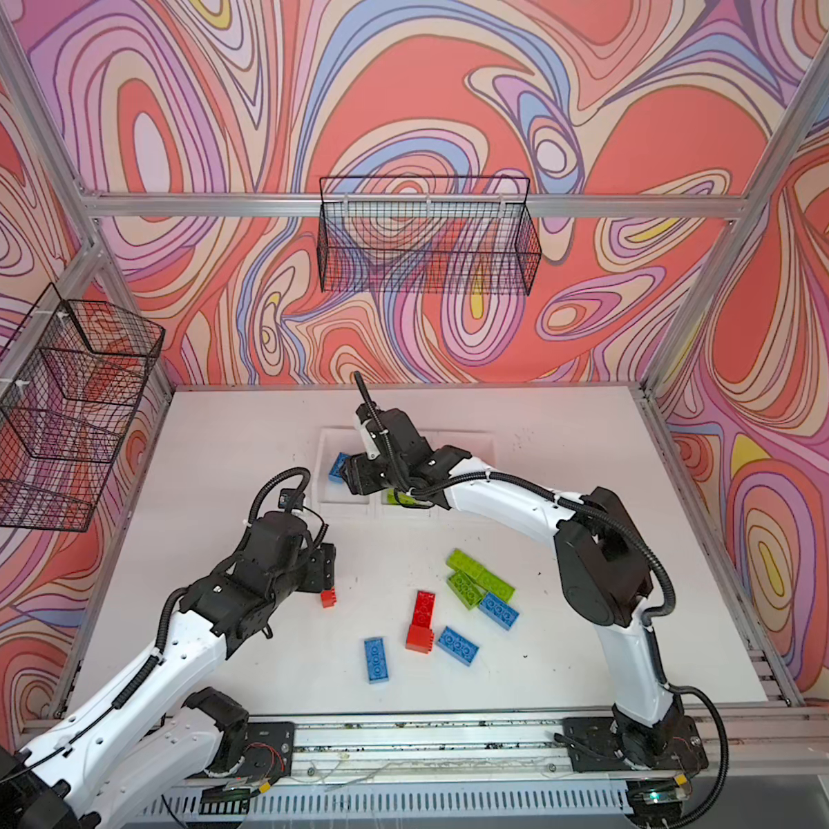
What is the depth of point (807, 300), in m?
0.813
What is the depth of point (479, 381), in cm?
128.3
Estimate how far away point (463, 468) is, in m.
0.678
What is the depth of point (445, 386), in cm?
127.8
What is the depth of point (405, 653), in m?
0.836
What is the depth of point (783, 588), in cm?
86.6
